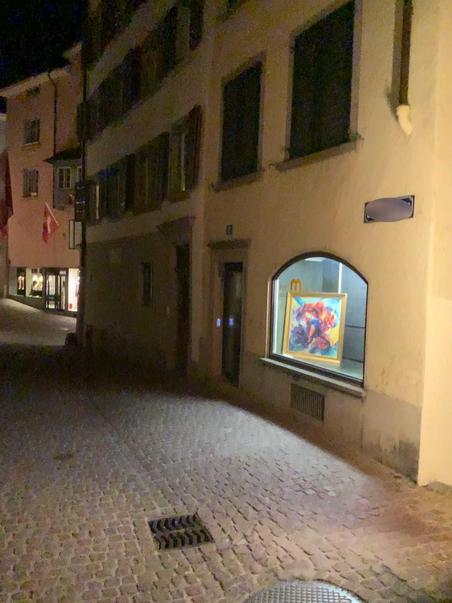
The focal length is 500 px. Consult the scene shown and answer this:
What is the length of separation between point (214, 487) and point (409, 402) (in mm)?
1925

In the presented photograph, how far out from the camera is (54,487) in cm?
419

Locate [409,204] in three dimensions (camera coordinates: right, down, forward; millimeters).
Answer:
(1687, -822, 4578)

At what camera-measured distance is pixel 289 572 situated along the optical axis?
3.03 metres

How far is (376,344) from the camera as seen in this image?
482 centimetres

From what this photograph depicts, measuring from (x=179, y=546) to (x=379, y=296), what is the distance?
2.81 meters

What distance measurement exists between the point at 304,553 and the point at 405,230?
2.89 metres

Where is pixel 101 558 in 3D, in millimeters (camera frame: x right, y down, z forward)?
(-788, 1674, 3186)

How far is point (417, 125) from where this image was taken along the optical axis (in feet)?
14.8

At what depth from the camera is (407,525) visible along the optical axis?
145 inches

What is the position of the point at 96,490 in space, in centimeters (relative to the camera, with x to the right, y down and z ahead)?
(-108, 164, 421)

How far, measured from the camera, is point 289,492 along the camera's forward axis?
4203mm

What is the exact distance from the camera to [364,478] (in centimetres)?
460

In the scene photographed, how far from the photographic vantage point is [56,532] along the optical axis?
11.4 ft

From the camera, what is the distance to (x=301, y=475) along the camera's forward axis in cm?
456
